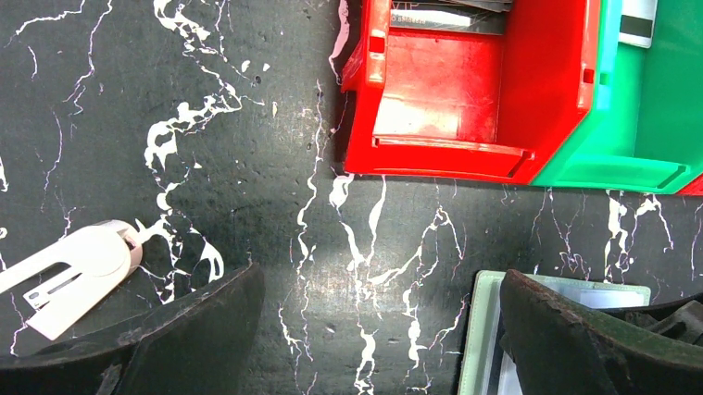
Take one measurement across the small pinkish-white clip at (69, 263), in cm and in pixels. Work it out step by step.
Actual span ≈ 3.5 cm
Opposite edges: (53, 244), (100, 299)
Span in the image = √((100 − 53)² + (299 − 244)²) = 72 px
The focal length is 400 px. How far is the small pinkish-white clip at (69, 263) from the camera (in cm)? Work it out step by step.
Depth = focal length × actual span ÷ span in the image = 400 × 3.5 ÷ 72 = 19.4 cm
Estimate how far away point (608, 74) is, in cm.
20.7
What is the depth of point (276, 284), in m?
0.253
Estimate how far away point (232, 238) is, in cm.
24.3
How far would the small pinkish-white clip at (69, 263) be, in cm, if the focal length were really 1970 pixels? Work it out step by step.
Depth = focal length × actual span ÷ span in the image = 1970 × 3.5 ÷ 72 = 95.8 cm
